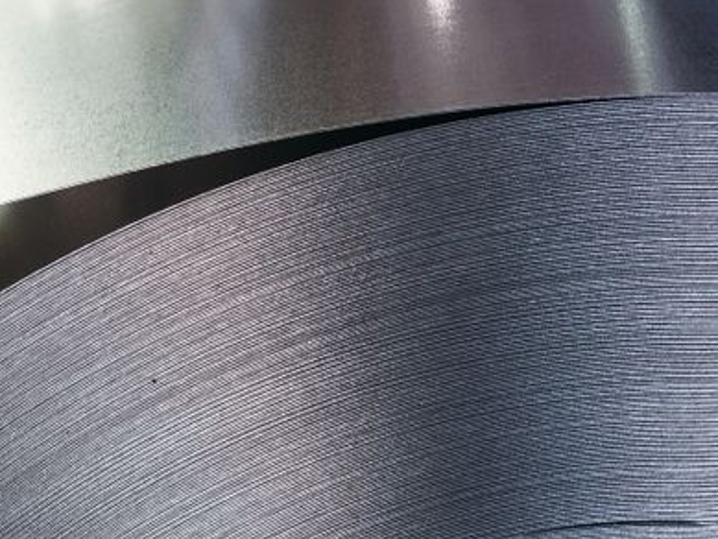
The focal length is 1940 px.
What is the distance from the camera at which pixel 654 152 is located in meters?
0.81

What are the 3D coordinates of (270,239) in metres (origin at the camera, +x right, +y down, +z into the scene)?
(-0.04, -0.01, 0.81)

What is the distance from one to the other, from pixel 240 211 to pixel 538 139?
13 centimetres

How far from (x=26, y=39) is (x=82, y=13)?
4 cm

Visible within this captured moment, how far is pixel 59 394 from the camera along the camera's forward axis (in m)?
0.81

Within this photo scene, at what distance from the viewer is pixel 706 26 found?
0.90m

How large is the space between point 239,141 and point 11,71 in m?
0.20

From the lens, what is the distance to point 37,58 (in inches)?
40.1

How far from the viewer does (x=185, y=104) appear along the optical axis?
2.98 ft

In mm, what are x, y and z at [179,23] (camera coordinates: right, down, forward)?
(-95, -131, 1024)

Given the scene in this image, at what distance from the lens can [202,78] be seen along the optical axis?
94 centimetres

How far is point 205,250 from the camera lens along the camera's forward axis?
81cm

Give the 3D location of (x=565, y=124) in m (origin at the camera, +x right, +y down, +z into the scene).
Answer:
(0.09, -0.06, 0.81)

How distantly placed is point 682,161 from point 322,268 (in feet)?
0.51

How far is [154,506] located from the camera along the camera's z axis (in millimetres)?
825

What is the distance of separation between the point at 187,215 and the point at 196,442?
98 mm

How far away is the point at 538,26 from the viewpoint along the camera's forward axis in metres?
0.91

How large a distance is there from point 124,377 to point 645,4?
0.32 meters
